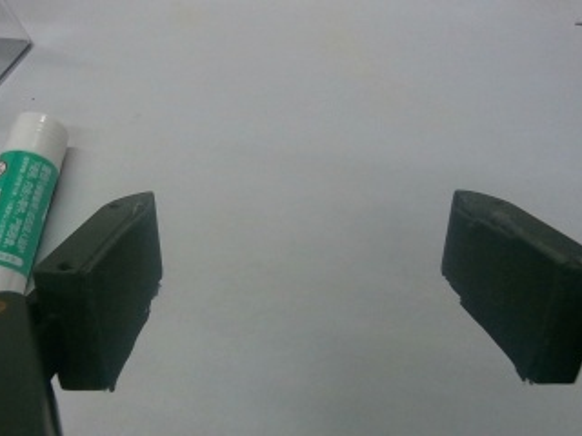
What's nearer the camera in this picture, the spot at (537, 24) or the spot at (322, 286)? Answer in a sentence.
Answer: Of the spot at (537, 24) and the spot at (322, 286), the lower depth value goes to the spot at (322, 286).
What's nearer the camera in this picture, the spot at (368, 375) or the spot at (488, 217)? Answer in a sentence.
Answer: Of the spot at (368, 375) and the spot at (488, 217), the lower depth value goes to the spot at (488, 217).
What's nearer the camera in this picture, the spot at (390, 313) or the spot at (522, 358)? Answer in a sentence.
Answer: Of the spot at (390, 313) and the spot at (522, 358), the lower depth value goes to the spot at (522, 358).
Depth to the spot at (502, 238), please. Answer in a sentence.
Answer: The camera sees the spot at (502, 238) at a depth of 8.2 centimeters.
